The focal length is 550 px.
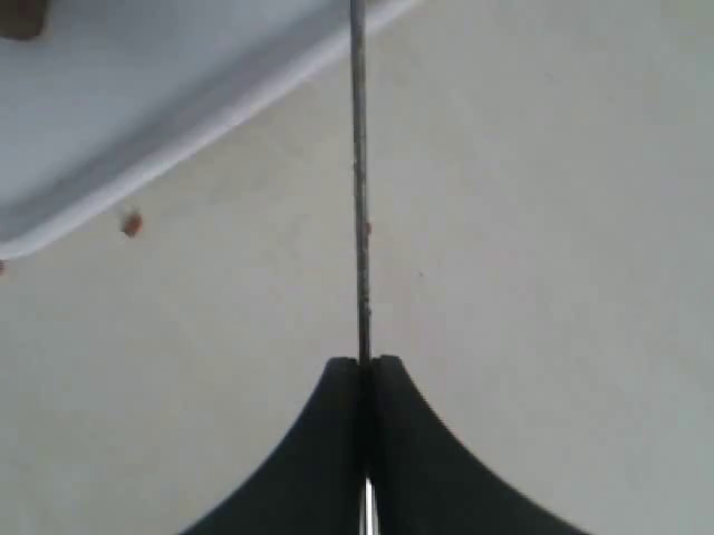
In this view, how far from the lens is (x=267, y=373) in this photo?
0.655 ft

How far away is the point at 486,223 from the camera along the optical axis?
202 millimetres

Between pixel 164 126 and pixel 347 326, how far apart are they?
0.320ft

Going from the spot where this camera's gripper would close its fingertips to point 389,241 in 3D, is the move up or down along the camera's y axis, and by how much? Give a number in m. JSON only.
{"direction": "up", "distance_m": 0.035}

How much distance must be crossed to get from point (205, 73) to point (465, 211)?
10.7cm

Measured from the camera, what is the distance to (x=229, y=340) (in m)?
0.200

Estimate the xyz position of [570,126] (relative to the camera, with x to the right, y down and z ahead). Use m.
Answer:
(0.079, -0.044, 0.203)

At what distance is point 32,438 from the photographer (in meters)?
0.198

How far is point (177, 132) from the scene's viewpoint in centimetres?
19.6

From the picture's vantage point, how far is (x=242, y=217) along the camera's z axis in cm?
20.1

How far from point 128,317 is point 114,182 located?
48 millimetres

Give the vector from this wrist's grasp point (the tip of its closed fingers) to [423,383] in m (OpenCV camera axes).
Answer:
(0.023, 0.017, 0.080)

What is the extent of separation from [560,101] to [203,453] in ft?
0.596

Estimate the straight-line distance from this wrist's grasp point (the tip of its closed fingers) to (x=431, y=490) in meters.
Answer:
0.051

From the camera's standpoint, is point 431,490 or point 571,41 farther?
point 571,41

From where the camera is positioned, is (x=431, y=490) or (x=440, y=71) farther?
(x=440, y=71)

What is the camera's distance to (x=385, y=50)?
0.203m

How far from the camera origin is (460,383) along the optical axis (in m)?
0.200

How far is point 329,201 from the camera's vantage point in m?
0.201

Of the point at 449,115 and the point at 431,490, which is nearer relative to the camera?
the point at 431,490

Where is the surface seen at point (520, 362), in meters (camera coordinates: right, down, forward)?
(0.060, 0.043, 0.201)

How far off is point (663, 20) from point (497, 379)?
0.146 meters

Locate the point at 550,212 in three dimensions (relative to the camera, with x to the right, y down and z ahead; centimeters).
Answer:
(7.2, -1.2, 20.2)

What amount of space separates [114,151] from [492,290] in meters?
0.146

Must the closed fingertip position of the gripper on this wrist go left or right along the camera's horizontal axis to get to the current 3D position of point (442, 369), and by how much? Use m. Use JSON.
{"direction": "right", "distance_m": 0.030}
